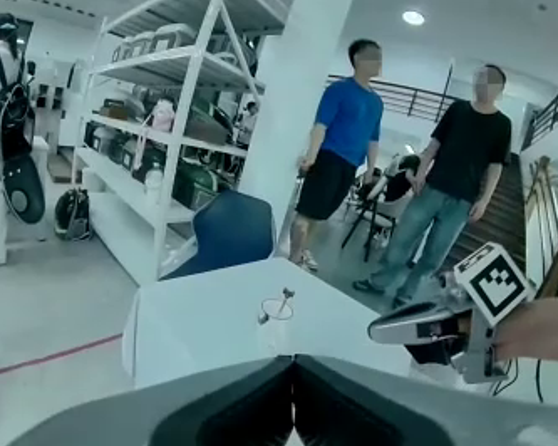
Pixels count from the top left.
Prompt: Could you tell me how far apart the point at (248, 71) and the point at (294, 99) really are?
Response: 1.0 feet or so.

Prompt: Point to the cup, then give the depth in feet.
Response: (277, 309), 1.9 feet

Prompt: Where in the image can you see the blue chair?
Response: (222, 232)

